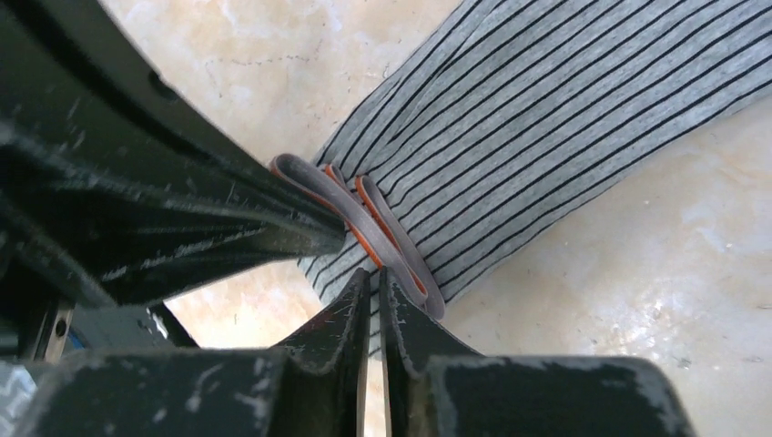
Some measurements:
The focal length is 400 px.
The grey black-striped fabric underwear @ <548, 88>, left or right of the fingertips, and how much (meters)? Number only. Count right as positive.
+0.063
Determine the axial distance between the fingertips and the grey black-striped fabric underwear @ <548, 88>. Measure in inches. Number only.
1.8
